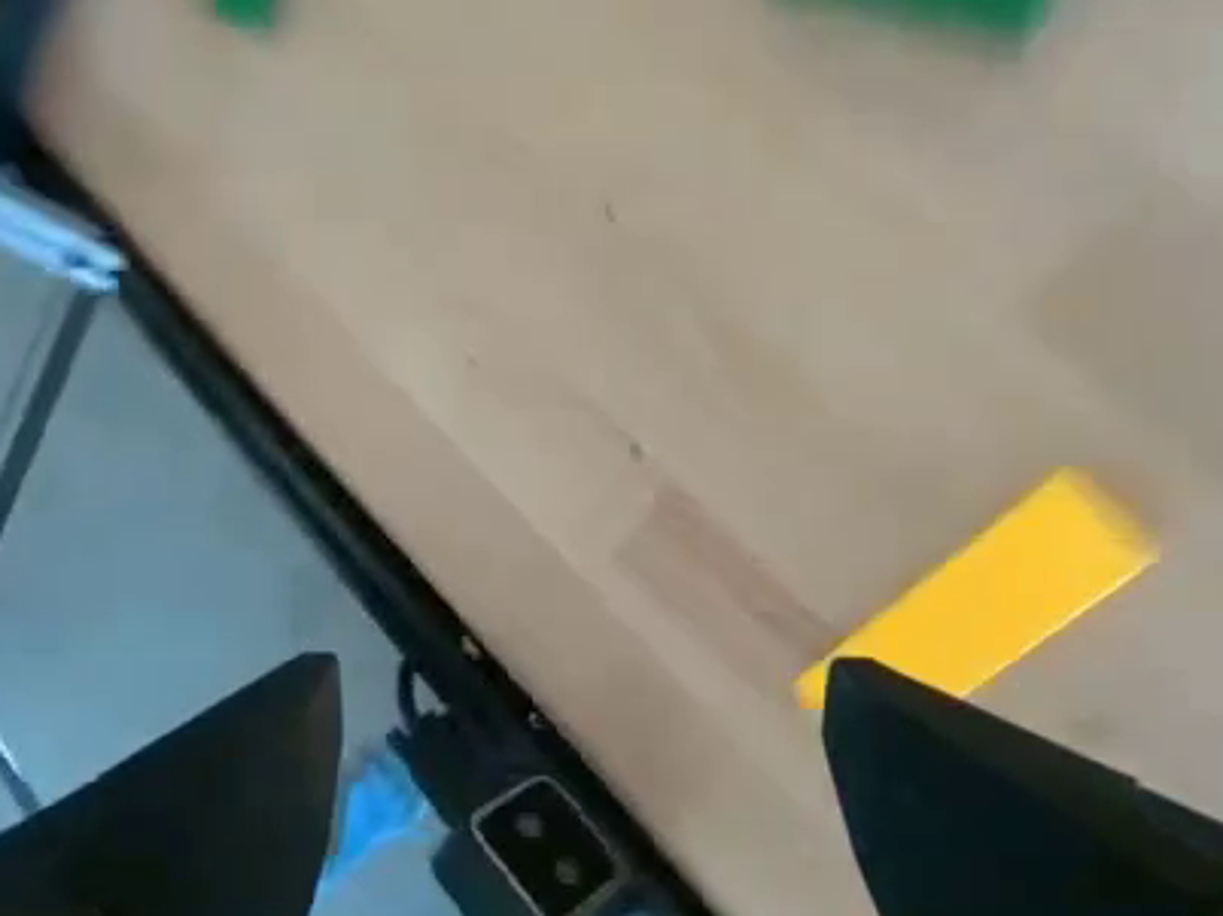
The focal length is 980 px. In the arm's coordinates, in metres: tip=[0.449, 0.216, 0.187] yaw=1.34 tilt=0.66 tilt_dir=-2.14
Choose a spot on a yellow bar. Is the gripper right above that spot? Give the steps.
Yellow bar: pixel (981, 597)
Going straight down, the gripper lands at: (965, 503)
Offset right in the picture ~ 0.008 m
Offset up in the picture ~ -0.022 m
Picture right, in the arm's axes = (cos(yaw), sin(yaw)) = (cos(1.34), sin(1.34)) = (0.229, 0.973)
Picture up, in the arm's axes = (-sin(yaw), cos(yaw)) = (-0.973, 0.229)
Move = offset right * picture right + offset up * picture up = 0.008 * (0.229, 0.973) + (-0.022) * (-0.973, 0.229) = (0.023, 0.003) m
New position = tip + move = (0.449, 0.216) + (0.023, 0.003) = (0.472, 0.219) m
Length of the move = sqrt(0.023**2 + 0.003**2) = 0.023 m
Lined up (within 0.02 m)? 0.023 >= 0.02, so no
